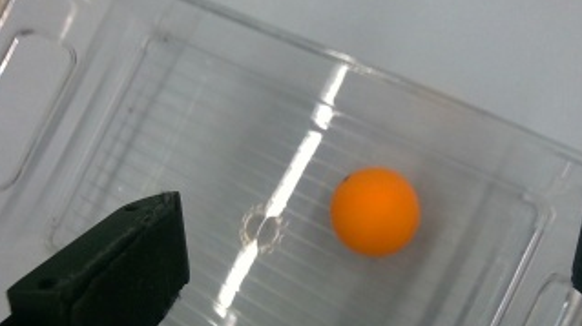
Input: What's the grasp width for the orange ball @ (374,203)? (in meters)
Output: Maybe 0.039 meters.
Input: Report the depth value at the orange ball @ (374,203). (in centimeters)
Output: It's about 16.9 centimeters away.
